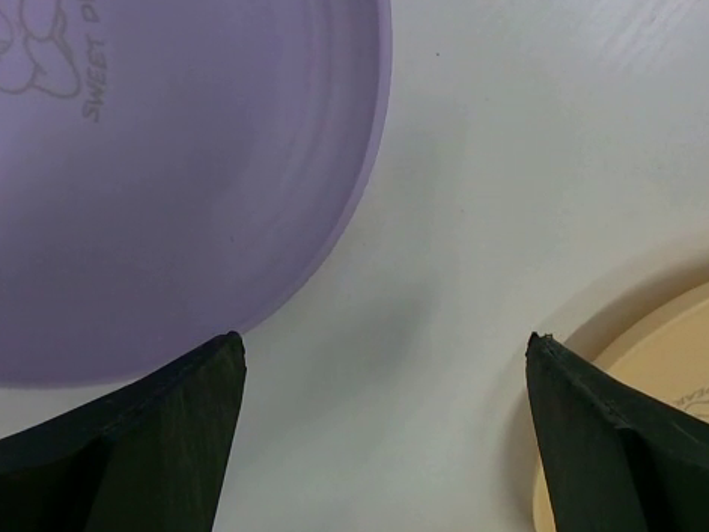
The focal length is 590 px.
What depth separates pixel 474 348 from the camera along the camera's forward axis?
0.231m

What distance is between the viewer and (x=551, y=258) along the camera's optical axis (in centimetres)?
21.3

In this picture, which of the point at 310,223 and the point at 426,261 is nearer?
the point at 310,223

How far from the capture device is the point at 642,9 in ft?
0.567

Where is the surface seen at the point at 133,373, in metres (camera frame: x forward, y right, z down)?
(0.199, -0.072, 0.035)

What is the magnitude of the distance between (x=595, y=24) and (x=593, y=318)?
112 millimetres

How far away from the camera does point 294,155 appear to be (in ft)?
0.617

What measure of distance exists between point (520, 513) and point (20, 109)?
266 mm

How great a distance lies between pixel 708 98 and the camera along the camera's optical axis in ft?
0.615

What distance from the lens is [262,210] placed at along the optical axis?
196 mm

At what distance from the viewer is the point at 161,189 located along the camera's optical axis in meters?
0.190

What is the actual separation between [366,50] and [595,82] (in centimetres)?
7.4

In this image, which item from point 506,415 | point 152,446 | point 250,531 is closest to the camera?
point 152,446

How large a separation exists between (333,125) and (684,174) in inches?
4.93

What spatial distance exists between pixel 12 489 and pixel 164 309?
0.140 m

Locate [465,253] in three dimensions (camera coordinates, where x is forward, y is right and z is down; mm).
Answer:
(210, 40, -4)

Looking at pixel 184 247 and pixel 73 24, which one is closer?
pixel 73 24

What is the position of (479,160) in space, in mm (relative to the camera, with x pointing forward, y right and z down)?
(193, 42, -35)

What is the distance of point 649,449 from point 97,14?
0.552 feet

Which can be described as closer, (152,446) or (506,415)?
(152,446)

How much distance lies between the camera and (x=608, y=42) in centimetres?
17.7

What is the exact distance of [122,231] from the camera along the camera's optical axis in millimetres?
197

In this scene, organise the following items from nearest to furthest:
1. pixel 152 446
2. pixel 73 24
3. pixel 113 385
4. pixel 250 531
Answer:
1. pixel 152 446
2. pixel 73 24
3. pixel 113 385
4. pixel 250 531
